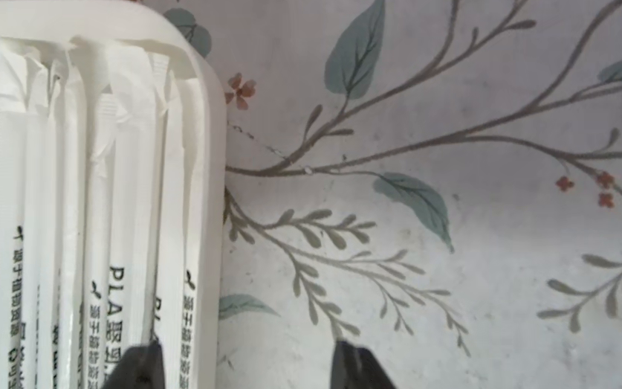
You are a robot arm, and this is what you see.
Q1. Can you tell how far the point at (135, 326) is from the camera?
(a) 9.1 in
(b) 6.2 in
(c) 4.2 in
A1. (b)

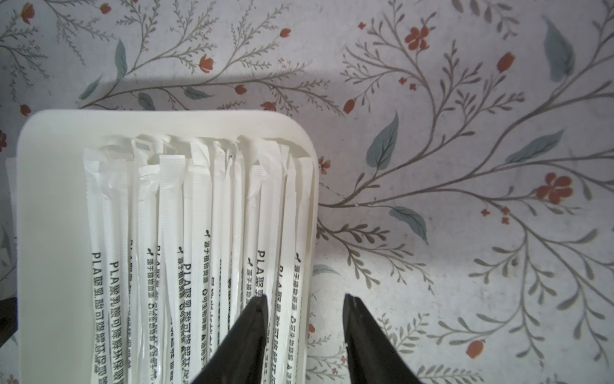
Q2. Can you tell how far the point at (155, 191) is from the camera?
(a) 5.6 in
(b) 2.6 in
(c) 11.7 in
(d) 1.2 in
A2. (a)

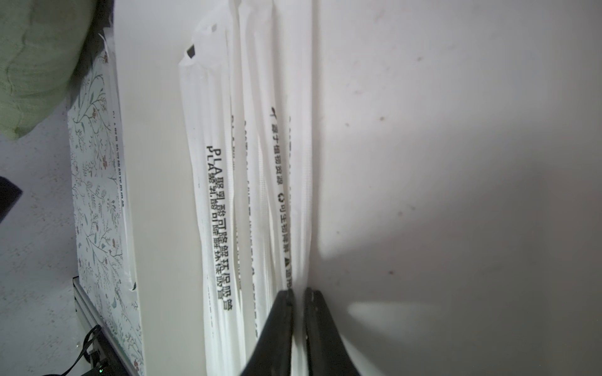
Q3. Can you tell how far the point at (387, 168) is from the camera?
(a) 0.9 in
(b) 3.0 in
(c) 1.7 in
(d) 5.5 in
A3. (b)

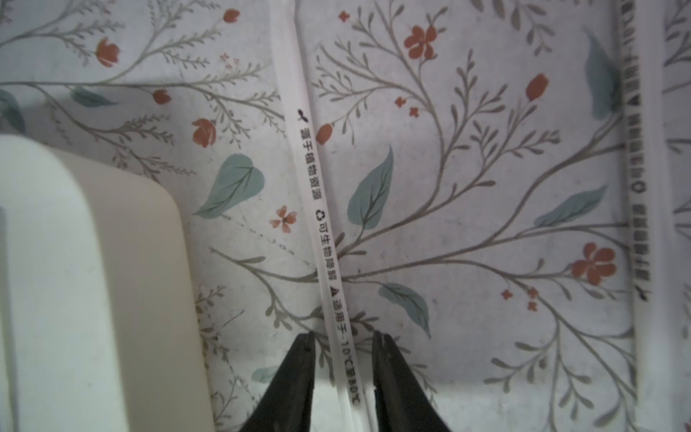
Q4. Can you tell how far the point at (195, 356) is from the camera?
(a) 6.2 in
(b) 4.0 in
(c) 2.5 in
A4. (b)

